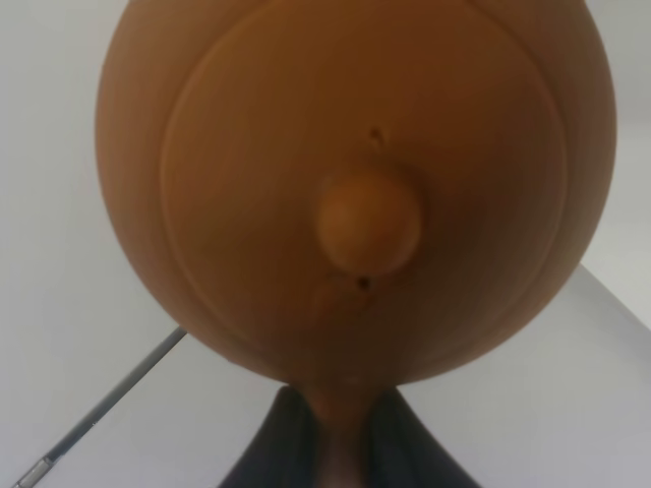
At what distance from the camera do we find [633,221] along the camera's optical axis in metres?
0.239

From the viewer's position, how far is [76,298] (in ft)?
0.698

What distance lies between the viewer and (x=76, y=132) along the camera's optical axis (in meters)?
0.204

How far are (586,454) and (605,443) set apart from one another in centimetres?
1.1

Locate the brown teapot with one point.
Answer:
(356, 153)

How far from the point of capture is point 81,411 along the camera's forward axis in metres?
0.217

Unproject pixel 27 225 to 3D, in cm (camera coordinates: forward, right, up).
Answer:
(20.1, -9.8, 0.7)

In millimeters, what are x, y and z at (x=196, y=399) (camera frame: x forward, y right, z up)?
(234, -51, -57)

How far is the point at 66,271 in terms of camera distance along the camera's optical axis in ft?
0.689

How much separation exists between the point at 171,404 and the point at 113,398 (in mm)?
21

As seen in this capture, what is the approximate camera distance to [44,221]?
20.4cm

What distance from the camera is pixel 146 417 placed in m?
0.227

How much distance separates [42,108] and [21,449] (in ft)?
0.373

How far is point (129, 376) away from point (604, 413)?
0.723 ft

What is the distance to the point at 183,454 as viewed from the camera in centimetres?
23.6
